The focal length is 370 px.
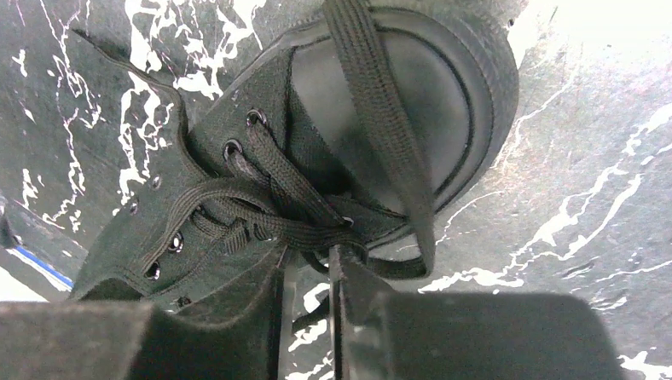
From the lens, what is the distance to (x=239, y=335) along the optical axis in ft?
0.16

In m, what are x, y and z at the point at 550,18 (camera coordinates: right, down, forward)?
(0.067, -0.054, 0.117)

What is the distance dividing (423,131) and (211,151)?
76mm

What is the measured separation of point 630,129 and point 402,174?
87 millimetres

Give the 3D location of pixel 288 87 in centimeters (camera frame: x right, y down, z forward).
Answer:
(-1.4, -3.1, 11.1)

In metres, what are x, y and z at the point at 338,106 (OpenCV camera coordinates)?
(0.001, -0.024, 0.105)

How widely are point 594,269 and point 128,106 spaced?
234 millimetres

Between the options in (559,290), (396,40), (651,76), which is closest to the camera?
(396,40)

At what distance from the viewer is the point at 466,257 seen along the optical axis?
0.17m

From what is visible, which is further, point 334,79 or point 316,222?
point 316,222

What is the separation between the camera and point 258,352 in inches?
2.34

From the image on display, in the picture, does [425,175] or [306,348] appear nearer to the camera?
[425,175]

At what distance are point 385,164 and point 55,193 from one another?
26.2cm

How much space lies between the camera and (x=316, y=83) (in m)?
0.11

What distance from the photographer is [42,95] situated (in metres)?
0.21

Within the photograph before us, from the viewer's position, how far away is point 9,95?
0.714ft

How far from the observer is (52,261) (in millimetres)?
313

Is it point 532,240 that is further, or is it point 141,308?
point 532,240

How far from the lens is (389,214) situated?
0.12 m

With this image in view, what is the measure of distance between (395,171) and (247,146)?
0.171 feet

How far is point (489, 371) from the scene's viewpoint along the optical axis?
0.096 ft

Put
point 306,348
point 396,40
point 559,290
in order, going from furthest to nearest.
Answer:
point 306,348 → point 559,290 → point 396,40

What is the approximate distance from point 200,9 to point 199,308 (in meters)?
0.13
